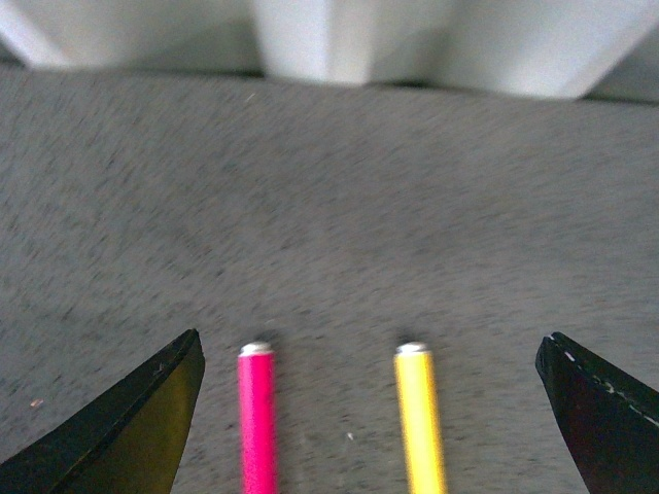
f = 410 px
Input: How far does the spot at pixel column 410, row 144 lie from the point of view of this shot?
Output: 21.6 cm
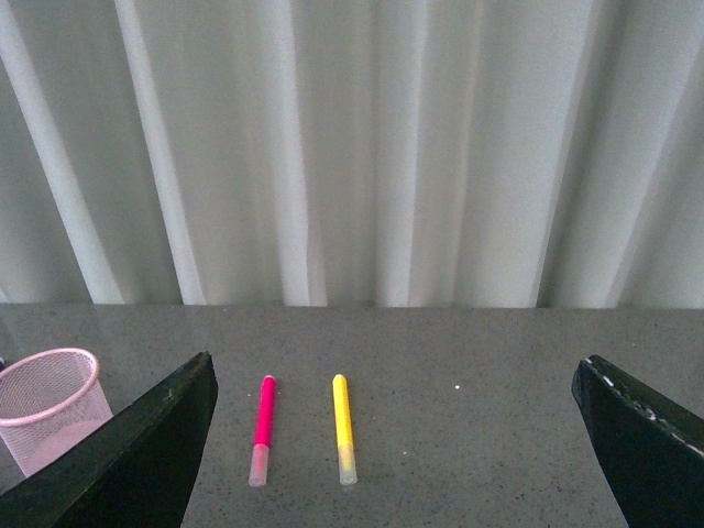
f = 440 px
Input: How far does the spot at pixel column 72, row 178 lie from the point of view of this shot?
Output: 53.8 cm
